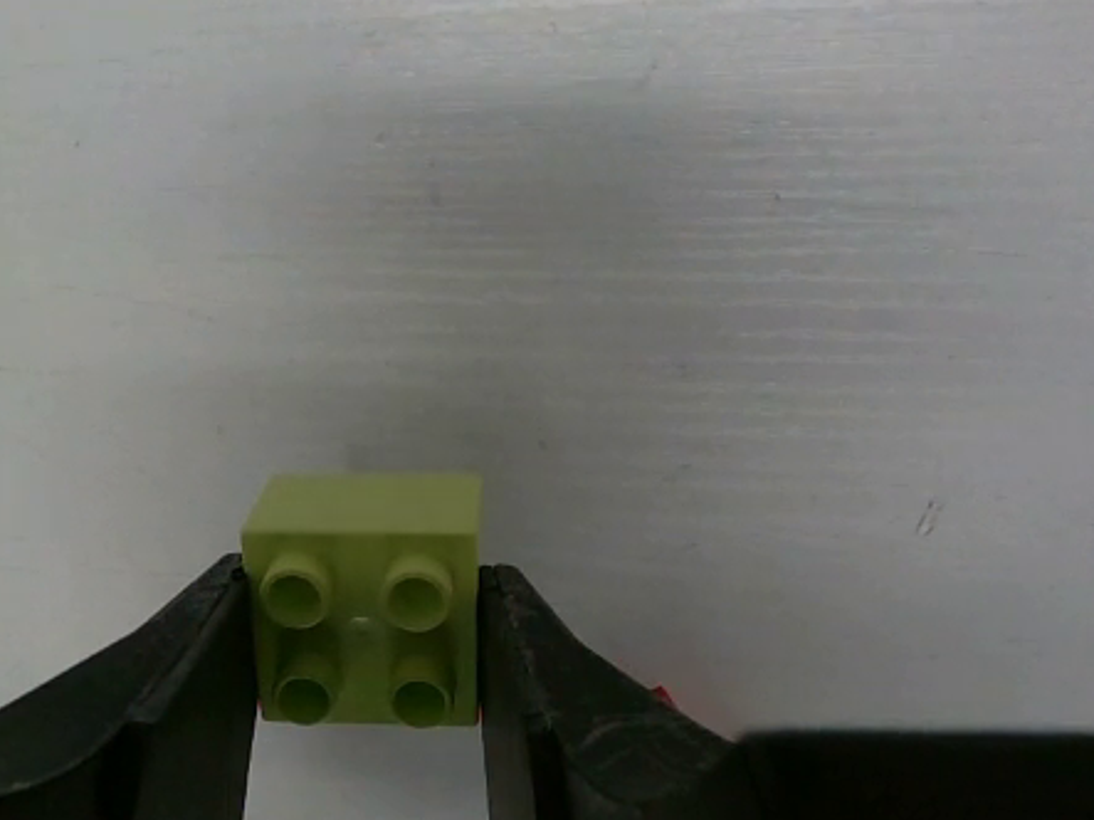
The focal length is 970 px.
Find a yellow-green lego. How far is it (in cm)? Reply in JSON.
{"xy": [361, 561], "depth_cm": 13.0}
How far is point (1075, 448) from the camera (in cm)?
15.1
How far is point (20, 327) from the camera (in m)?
0.176
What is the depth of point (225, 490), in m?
0.182
